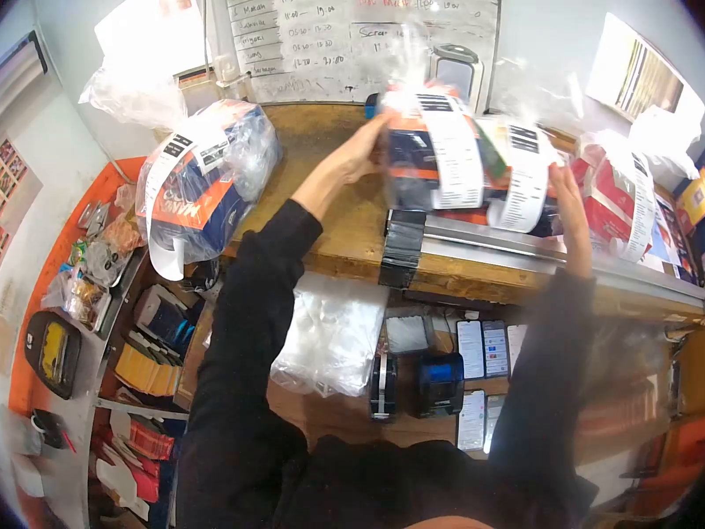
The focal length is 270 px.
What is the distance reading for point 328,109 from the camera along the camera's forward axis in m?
0.55

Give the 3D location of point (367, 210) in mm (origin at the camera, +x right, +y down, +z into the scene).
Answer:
(21, -78, 388)

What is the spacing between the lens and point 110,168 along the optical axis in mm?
1009

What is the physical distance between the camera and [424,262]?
337 millimetres

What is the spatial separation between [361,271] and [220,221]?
0.682 feet

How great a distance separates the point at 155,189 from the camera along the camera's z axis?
0.28m

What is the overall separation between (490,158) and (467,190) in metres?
0.07

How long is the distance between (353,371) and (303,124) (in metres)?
0.58

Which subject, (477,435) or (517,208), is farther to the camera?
(477,435)

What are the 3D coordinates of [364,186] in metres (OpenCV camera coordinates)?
(0.019, -0.121, 0.412)

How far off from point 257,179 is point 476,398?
70.0 centimetres

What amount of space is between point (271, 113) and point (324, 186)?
410 mm

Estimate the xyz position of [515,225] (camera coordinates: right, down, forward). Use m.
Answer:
(0.219, -0.051, 0.313)

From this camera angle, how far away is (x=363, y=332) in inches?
26.07

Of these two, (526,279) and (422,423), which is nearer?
(526,279)

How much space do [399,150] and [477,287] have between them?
0.21 metres

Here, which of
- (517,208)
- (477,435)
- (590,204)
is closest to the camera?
(517,208)

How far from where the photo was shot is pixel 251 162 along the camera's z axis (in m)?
0.35

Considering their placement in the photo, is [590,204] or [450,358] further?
[450,358]

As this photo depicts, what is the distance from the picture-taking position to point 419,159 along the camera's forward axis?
0.31 metres

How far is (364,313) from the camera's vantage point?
0.68m

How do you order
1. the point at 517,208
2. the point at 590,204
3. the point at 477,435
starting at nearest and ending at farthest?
the point at 517,208
the point at 590,204
the point at 477,435

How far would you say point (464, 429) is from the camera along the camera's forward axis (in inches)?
21.89
